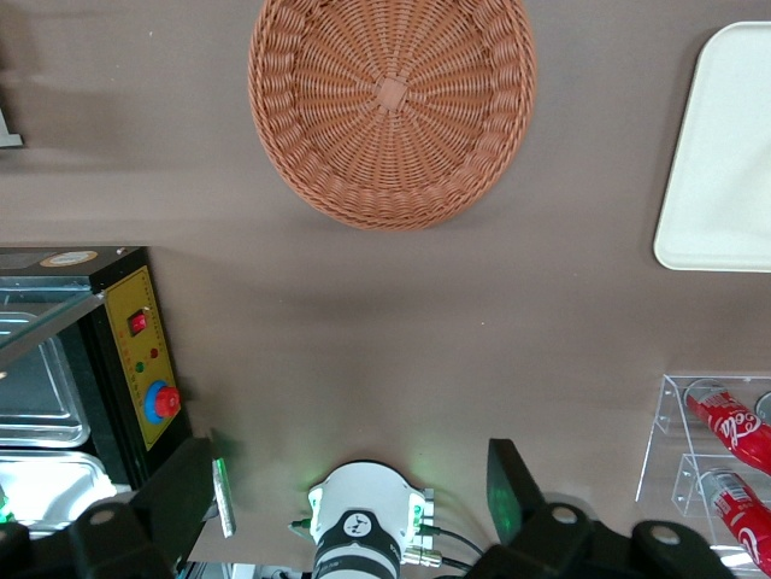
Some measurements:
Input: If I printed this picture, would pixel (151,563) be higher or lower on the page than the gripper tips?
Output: Lower.
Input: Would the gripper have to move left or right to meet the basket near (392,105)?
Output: Right.
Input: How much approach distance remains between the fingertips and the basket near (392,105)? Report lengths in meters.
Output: Roughly 0.40 meters.
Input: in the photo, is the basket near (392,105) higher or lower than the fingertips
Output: Higher.
